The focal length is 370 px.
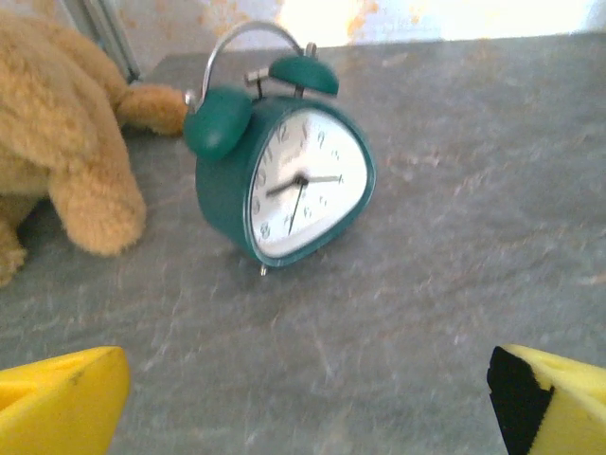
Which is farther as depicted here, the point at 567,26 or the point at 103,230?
the point at 567,26

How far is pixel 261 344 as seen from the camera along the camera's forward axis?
0.18 m

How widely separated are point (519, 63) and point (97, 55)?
0.37 m

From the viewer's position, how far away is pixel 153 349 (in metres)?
0.18

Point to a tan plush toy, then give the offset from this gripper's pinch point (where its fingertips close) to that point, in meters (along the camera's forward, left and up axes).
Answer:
[66, 161], offset (0.098, 0.122, 0.069)

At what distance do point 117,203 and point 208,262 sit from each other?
6.1cm

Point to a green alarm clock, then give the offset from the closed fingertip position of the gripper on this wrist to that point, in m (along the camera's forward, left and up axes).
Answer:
(285,181), offset (0.091, 0.008, 0.058)

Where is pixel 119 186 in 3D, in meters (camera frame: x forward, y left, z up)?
(0.211, 0.102, 0.024)

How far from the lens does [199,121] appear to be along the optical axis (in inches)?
6.20

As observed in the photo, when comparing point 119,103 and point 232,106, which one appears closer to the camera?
point 232,106

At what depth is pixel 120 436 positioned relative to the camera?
15.7 cm

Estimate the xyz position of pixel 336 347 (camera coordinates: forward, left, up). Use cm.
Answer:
(17.4, -1.8, -5.6)

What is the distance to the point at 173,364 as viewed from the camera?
6.98 inches

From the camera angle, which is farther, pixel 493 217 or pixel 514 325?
pixel 493 217

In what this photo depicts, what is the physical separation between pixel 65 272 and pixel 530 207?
0.932 feet

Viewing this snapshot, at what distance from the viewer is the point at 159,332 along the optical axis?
0.19 meters

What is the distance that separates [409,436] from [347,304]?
6.5 centimetres

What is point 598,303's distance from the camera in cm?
17.4

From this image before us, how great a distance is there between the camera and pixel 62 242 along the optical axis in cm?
24.5
